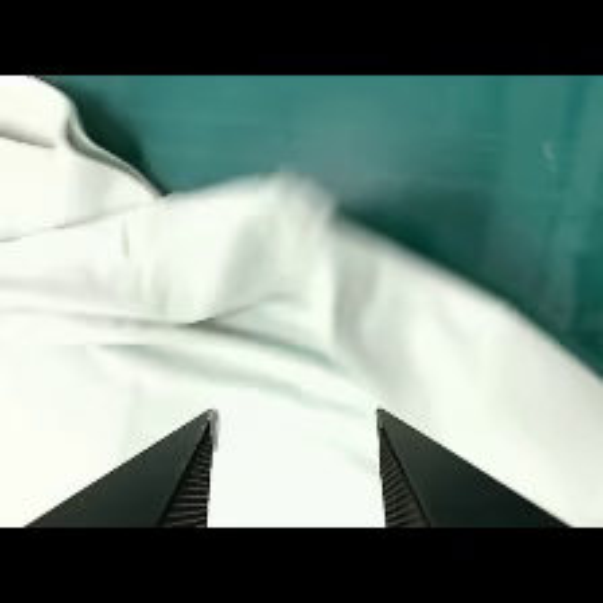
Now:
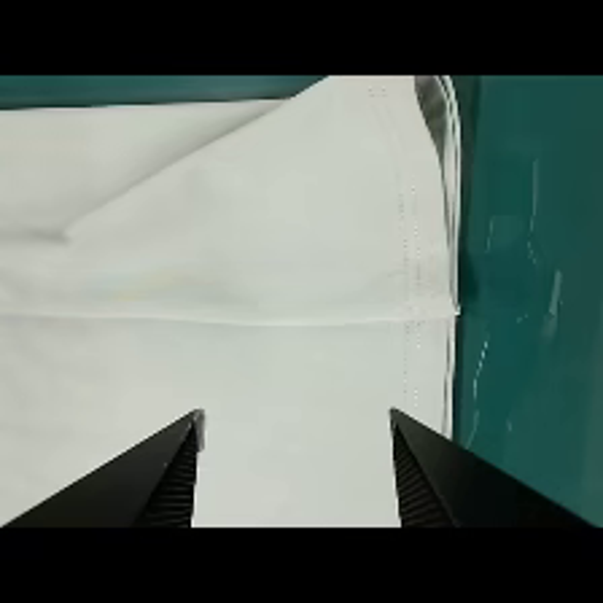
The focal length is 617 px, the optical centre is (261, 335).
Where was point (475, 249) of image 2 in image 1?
out of view
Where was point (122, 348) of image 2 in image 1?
out of view
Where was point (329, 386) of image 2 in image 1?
out of view
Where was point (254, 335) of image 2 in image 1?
out of view
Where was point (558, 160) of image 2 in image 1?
out of view
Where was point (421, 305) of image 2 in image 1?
out of view
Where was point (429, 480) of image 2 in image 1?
on the gripper
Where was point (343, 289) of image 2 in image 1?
out of view
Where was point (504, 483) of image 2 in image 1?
on the gripper
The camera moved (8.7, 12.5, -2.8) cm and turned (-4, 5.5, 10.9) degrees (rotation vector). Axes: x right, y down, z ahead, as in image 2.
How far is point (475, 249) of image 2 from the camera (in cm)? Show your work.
Match in image 1: out of view, so can't triangulate
Depth by eye ≈ 32.8 cm
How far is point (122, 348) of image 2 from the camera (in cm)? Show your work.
Match in image 1: out of view, so can't triangulate
Depth by eye ≈ 40.2 cm
